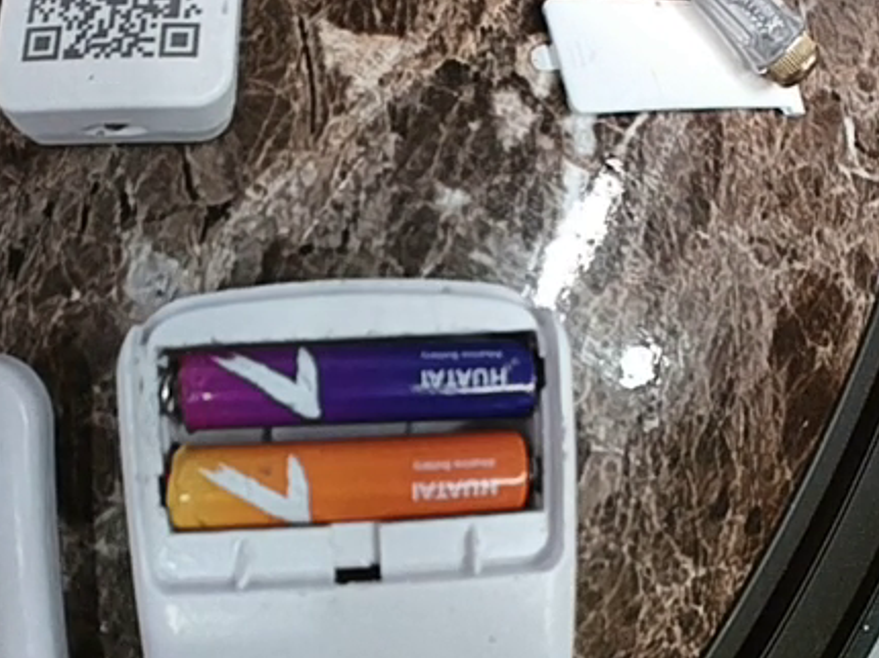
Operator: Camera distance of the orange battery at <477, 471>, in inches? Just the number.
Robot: 3.2
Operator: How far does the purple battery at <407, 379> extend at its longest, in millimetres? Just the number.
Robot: 42
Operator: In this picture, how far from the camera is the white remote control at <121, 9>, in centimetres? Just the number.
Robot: 8.3
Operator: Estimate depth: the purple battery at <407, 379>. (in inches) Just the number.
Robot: 3.2
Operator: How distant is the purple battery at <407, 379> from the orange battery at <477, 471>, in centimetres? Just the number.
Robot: 1.3
